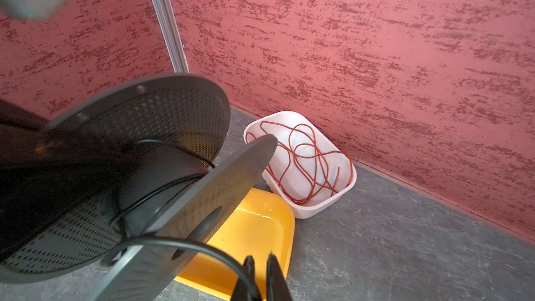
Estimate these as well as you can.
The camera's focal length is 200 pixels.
**Which way, left or right, would I slide the gripper in a photo edit to move it away from the grey perforated spool near (148, 267)? Format: JSON**
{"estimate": "right"}

**If the camera were level and pointing due north, would the grey perforated spool near (148, 267) be toward the east or west? Format: JSON**
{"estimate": "west"}

